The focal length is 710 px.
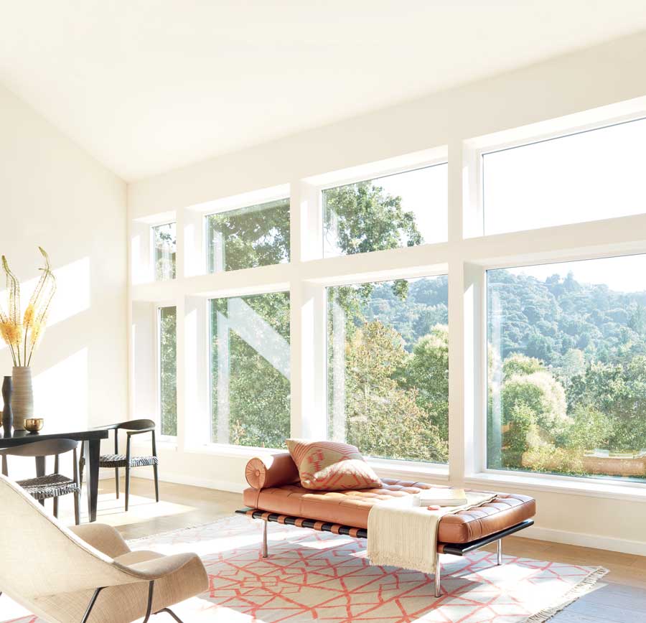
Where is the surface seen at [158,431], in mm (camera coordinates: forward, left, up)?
(8398, 1947, -1419)

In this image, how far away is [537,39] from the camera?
16.0 ft

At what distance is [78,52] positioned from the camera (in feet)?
20.7

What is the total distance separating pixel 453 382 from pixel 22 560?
12.1 feet

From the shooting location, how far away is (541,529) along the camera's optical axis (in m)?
5.06

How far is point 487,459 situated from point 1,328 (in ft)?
13.4

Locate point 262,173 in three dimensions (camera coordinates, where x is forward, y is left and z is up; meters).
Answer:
(7.06, 0.61, 1.38)

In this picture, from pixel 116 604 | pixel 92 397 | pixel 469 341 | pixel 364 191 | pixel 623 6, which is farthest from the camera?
pixel 92 397

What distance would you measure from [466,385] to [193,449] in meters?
3.38

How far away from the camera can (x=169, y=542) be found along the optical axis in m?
5.06

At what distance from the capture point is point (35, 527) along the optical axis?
2396 millimetres

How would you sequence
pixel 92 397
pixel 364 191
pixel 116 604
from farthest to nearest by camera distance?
pixel 92 397 > pixel 364 191 > pixel 116 604

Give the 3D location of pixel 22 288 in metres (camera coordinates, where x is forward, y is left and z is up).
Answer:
(7.30, 3.10, 0.24)

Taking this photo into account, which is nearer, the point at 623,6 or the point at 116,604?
the point at 116,604

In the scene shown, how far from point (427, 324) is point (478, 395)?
0.77 metres

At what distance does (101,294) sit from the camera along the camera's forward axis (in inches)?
319

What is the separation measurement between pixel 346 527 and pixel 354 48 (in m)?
3.51

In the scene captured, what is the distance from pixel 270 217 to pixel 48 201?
246cm

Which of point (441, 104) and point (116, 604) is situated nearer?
point (116, 604)

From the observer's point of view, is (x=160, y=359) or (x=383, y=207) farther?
(x=160, y=359)

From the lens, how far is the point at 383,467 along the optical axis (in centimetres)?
598

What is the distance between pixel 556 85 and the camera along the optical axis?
16.7 feet

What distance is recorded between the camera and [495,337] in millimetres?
5637
